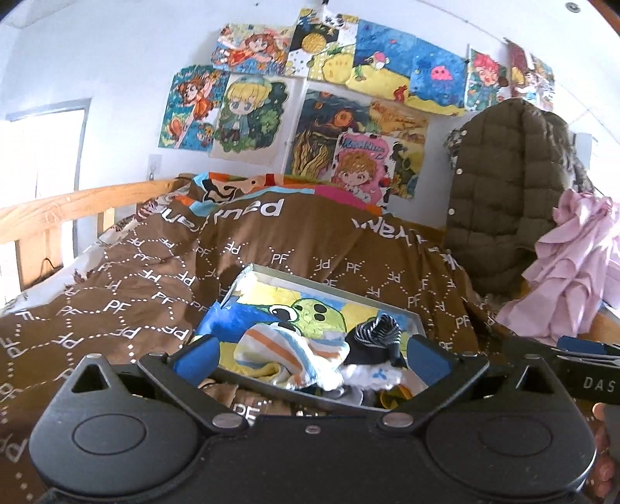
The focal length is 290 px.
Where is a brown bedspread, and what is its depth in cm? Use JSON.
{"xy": [158, 280], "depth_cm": 41.7}
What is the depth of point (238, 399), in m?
0.323
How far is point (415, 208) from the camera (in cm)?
112.4
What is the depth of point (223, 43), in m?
0.875
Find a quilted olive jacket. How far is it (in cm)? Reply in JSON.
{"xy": [515, 161], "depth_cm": 66.1}
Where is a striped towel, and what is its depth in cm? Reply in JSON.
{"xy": [310, 361], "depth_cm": 33.5}
